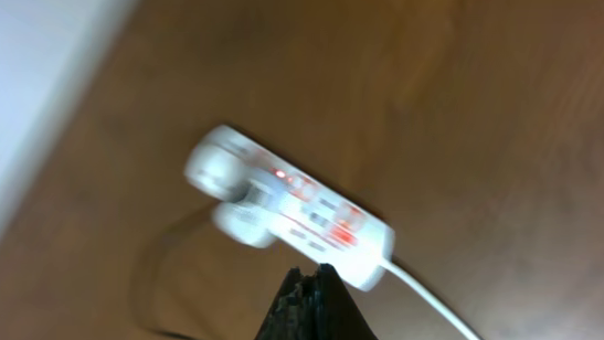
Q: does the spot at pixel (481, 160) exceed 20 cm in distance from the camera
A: Yes.
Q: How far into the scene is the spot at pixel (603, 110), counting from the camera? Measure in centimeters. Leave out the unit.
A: 32.4
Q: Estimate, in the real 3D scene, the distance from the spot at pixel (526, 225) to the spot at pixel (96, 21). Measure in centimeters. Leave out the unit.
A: 50.6
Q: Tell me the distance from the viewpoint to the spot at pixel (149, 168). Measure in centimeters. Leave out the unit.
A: 41.5
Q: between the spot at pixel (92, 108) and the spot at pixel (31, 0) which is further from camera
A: spot at pixel (92, 108)
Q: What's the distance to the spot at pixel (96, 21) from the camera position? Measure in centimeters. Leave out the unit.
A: 41.2
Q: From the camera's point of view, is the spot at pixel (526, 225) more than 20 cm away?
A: Yes.
